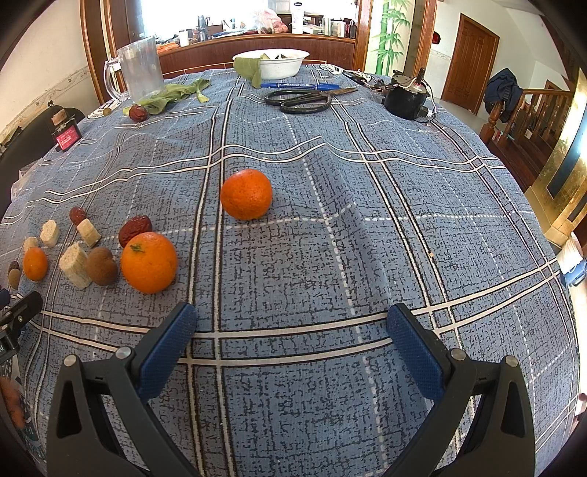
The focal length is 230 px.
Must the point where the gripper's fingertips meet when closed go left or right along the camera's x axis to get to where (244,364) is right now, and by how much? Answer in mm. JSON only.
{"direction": "left", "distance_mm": 24}

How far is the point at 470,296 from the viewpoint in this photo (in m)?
0.11

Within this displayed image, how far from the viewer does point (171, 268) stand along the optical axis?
111 mm

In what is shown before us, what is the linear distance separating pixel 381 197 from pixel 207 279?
13.8cm

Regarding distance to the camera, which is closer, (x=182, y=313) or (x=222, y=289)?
(x=182, y=313)

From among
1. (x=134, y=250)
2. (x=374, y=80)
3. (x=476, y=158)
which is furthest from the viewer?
(x=374, y=80)

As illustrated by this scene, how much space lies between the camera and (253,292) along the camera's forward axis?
11.9 cm

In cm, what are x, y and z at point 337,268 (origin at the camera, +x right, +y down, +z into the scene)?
(2.7, 1.5, 12.8)

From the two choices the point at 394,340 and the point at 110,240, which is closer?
the point at 394,340

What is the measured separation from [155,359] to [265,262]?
0.270 feet

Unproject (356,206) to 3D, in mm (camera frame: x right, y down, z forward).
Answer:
(45, -24, 147)

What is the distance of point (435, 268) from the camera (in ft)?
0.42

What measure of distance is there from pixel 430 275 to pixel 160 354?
6.01 inches

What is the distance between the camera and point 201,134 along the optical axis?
0.699 feet

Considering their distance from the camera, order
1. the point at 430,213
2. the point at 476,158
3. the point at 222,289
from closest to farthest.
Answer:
1. the point at 222,289
2. the point at 430,213
3. the point at 476,158

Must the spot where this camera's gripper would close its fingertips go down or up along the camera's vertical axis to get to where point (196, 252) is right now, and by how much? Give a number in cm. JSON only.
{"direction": "up", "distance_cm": 3.0}

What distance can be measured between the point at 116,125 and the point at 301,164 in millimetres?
368

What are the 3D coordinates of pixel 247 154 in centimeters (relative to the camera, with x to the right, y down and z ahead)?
(-3.7, -7.6, 18.4)

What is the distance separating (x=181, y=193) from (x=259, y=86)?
274mm

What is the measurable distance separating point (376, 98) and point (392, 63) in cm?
74.1

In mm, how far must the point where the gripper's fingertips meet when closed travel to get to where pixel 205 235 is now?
72

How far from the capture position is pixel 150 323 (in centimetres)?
10.5

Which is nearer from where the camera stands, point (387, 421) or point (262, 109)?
point (387, 421)

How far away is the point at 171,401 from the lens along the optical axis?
81mm

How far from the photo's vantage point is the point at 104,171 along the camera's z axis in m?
0.19

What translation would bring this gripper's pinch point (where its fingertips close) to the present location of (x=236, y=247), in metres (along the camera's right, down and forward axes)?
(-0.034, -0.033, 0.008)

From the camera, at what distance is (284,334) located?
4.18 inches
